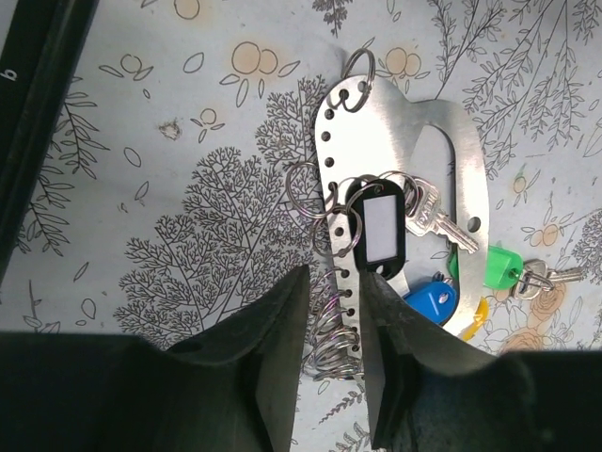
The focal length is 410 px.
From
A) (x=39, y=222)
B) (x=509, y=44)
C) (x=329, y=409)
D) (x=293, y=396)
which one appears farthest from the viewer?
(x=329, y=409)

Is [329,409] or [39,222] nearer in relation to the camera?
[39,222]

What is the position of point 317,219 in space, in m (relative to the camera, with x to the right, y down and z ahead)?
(0.007, -0.003, 0.172)

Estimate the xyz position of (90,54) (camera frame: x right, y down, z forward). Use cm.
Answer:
(-6.6, -5.4, 13.3)

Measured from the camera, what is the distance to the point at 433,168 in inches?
7.10

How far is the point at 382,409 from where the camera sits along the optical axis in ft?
0.252

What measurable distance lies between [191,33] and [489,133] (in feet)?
0.441

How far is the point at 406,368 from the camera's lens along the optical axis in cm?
6.0

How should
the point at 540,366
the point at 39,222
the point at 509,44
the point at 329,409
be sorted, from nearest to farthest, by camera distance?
the point at 540,366 < the point at 39,222 < the point at 509,44 < the point at 329,409

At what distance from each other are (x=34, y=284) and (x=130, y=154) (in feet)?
0.188

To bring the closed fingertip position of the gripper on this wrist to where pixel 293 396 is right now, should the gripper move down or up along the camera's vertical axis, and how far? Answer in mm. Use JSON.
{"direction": "down", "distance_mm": 30}

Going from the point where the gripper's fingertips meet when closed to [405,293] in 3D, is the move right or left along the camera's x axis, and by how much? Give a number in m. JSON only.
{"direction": "right", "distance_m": 0.041}

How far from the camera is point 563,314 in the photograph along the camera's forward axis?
239 millimetres

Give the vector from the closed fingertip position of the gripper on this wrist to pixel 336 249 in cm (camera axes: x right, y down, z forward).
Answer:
(0.4, -1.0, 2.7)

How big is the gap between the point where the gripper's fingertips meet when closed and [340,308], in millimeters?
45

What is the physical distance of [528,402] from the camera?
2.9 centimetres

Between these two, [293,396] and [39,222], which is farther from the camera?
[39,222]

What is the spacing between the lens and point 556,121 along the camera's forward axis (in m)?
0.192

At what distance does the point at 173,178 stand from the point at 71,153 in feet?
0.106

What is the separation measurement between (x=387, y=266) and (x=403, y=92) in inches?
3.03

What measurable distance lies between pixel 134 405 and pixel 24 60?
114 millimetres

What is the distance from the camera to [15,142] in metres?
0.119

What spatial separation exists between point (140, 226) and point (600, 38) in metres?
0.226

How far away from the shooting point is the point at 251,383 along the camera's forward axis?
63 mm

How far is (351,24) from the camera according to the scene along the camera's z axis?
152 millimetres

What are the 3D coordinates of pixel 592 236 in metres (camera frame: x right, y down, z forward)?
(0.174, 0.006, 0.225)

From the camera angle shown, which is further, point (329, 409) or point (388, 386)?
point (329, 409)
